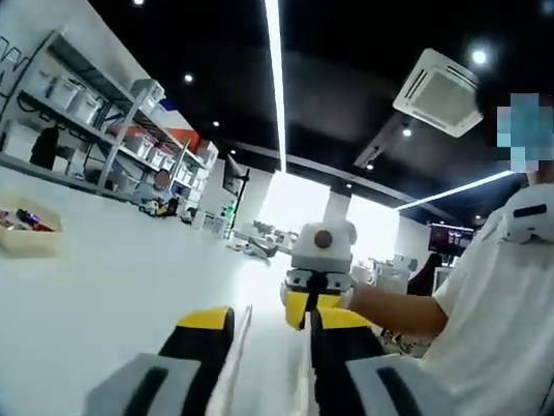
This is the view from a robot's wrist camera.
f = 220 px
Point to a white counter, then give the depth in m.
(113, 284), 0.22 m
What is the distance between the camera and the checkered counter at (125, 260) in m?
I can't see the checkered counter here.
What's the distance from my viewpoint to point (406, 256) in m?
about 5.24 m
